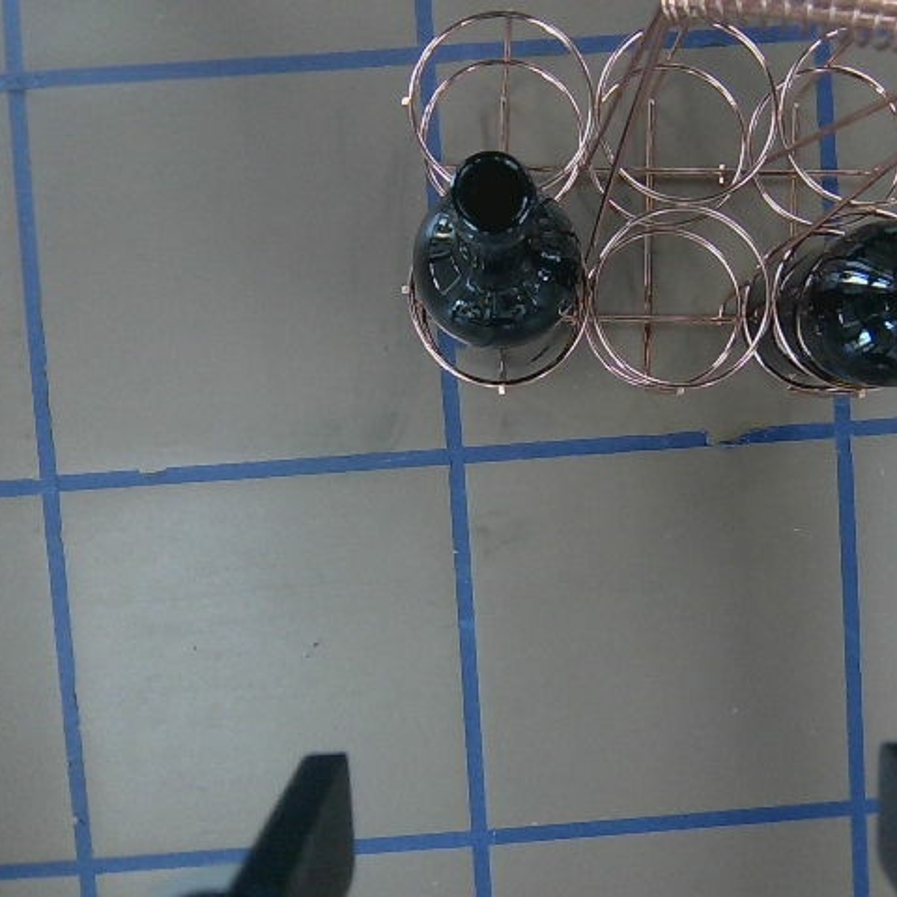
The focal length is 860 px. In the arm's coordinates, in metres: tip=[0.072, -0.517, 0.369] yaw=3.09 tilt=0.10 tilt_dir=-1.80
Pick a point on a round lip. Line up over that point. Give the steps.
Round lip: pixel (499, 169)
Going straight down, the gripper lands at: (556, 544)
Offset right in the picture ≈ -0.022 m
Offset up in the picture ≈ 0.146 m
Picture right, in the arm's axes = (cos(yaw), sin(yaw)) = (cos(3.09), sin(3.09)) = (-0.999, 0.052)
Picture up, in the arm's axes = (-sin(yaw), cos(yaw)) = (-0.052, -0.999)
Move = offset right × picture right + offset up × picture up = -0.022 × (-0.999, 0.052) + 0.146 × (-0.052, -0.999) = (0.014, -0.147) m
Goal = tip + move = (0.072, -0.517) + (0.014, -0.147) = (0.086, -0.664) m
Length of the move = √(0.014² + (-0.147)²) = 0.148 m
Lined up already (within 0.02 m)? 0.148 ≥ 0.02, so no
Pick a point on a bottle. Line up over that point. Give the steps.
Bottle: pixel (496, 266)
Going straight down, the gripper lands at: (556, 544)
Offset right in the picture ≈ -0.026 m
Offset up in the picture ≈ 0.127 m
Picture right, in the arm's axes = (cos(yaw), sin(yaw)) = (cos(3.09), sin(3.09)) = (-0.999, 0.052)
Picture up, in the arm's axes = (-sin(yaw), cos(yaw)) = (-0.052, -0.999)
Move = offset right × picture right + offset up × picture up = -0.026 × (-0.999, 0.052) + 0.127 × (-0.052, -0.999) = (0.019, -0.128) m
Goal = tip + move = (0.072, -0.517) + (0.019, -0.128) = (0.091, -0.645) m
Length of the move = √(0.019² + (-0.128)²) = 0.129 m
Lined up already (within 0.02 m)? 0.129 ≥ 0.02, so no
